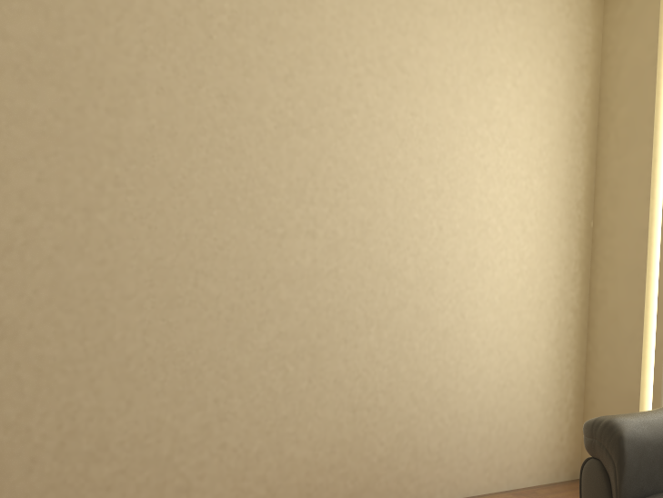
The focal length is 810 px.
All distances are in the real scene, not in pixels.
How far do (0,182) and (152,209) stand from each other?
0.54 m

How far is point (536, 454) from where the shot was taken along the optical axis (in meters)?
4.08

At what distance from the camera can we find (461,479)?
3848 millimetres

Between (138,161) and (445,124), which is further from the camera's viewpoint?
(445,124)

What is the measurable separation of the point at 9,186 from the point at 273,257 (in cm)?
105

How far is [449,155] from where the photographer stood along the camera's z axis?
12.2 feet

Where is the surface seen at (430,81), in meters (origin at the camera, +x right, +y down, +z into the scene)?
(0.45, -0.76, 3.64)

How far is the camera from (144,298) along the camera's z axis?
9.98 feet

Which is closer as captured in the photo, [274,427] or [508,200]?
[274,427]

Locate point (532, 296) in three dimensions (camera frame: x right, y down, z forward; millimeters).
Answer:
(998, 234, 4012)

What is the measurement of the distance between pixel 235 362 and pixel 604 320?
1.98 meters

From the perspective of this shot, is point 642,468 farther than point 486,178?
No

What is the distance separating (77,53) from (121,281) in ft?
2.76

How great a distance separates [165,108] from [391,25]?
3.62 feet

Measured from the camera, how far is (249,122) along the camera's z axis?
3214mm

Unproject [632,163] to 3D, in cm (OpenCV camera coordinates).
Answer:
(149, -42, 398)

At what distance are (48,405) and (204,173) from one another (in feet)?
3.36

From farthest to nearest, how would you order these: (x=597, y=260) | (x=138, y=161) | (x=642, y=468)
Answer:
1. (x=597, y=260)
2. (x=138, y=161)
3. (x=642, y=468)

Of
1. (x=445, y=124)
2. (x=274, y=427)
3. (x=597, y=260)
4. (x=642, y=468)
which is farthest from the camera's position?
(x=597, y=260)

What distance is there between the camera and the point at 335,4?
3375 millimetres

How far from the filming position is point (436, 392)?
3.74 m

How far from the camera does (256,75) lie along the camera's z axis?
3.22 meters

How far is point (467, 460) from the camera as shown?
12.6 feet
